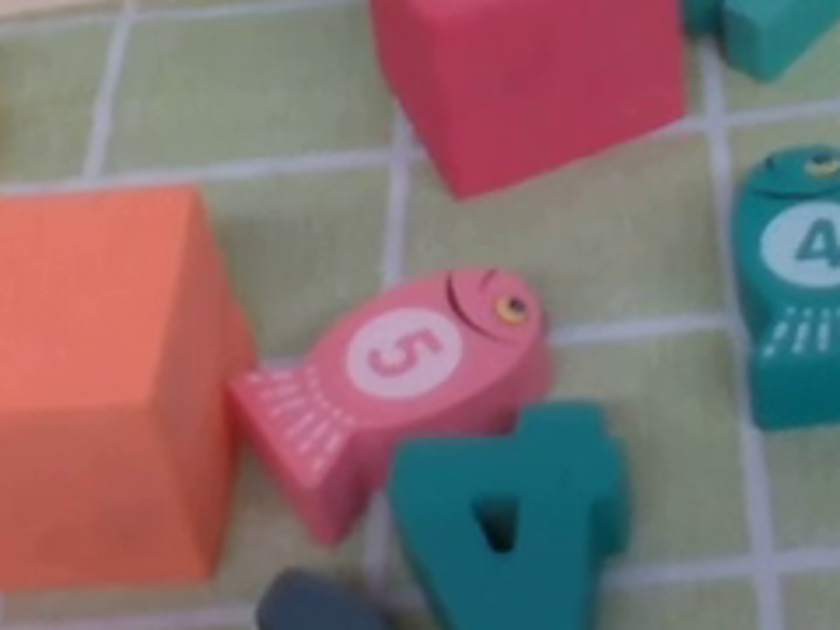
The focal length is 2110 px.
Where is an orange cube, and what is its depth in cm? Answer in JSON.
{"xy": [54, 383], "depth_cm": 25.0}
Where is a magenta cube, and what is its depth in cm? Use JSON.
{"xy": [519, 5], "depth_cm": 29.4}
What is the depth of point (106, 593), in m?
0.269
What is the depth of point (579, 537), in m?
0.250
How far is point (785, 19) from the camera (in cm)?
32.1
